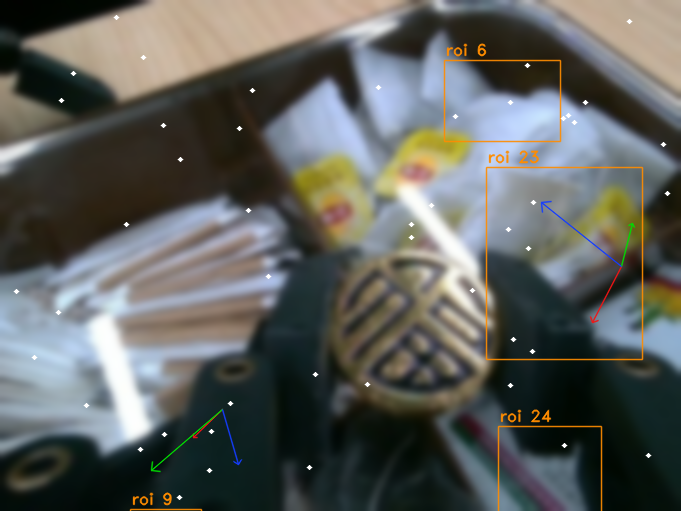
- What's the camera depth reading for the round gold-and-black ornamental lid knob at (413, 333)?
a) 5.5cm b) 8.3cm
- b
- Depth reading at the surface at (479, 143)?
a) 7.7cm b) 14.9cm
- b
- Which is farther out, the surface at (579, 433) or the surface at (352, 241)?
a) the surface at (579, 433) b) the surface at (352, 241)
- b
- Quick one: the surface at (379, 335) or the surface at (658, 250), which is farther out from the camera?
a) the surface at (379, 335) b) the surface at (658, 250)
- b
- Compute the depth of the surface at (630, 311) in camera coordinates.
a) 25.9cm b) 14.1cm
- b
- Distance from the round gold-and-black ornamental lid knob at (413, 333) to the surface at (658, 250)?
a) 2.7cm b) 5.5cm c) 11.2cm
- c
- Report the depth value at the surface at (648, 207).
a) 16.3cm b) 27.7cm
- a
